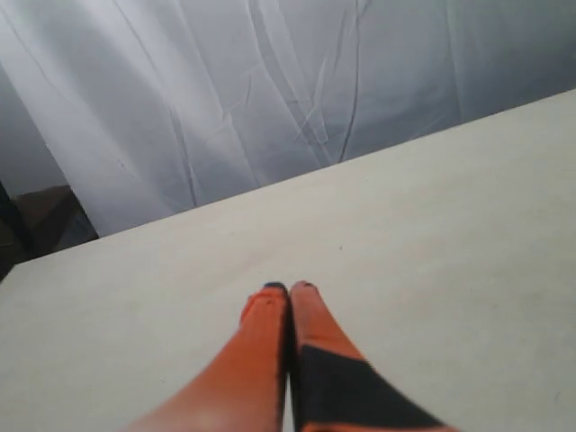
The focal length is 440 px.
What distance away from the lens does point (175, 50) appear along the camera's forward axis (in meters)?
0.745

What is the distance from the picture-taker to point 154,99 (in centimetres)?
77.2

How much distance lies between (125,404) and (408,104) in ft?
2.208

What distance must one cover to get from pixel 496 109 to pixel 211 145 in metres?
0.545

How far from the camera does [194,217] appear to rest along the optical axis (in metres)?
0.697

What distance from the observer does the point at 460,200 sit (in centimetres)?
53.1

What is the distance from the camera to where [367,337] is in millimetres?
378

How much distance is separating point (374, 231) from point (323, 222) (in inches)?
2.96

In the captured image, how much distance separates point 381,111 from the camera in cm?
83.0

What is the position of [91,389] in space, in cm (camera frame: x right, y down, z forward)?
(-18.2, 18.0, 41.7)

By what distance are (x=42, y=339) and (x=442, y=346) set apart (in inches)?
17.11

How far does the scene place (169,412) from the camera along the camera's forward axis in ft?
0.202

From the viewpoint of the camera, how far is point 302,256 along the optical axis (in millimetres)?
516

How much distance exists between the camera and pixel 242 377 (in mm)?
73

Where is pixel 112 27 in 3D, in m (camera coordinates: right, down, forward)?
(-0.279, -0.271, 0.717)

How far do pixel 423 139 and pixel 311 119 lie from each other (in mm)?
210

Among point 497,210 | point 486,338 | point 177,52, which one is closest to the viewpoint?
point 486,338

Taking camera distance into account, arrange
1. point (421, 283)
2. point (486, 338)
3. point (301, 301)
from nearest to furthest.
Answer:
point (301, 301)
point (486, 338)
point (421, 283)

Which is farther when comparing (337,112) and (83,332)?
(337,112)

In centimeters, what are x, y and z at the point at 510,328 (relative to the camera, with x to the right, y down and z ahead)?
(17.4, 10.3, 34.9)

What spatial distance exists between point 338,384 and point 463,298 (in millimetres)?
354

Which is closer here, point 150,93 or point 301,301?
point 301,301

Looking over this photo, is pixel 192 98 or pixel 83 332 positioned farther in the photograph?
pixel 192 98
